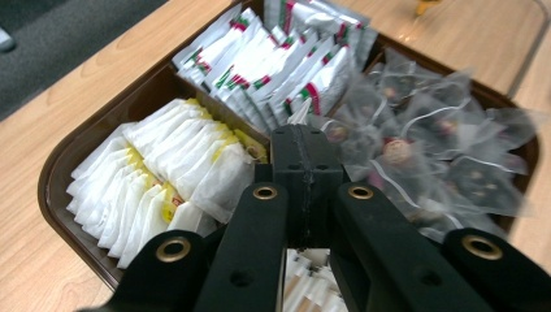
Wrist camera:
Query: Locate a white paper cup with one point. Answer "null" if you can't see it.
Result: null
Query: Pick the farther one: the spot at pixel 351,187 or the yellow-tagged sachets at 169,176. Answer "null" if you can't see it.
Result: The yellow-tagged sachets at 169,176.
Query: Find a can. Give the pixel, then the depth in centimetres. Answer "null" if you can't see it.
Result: null
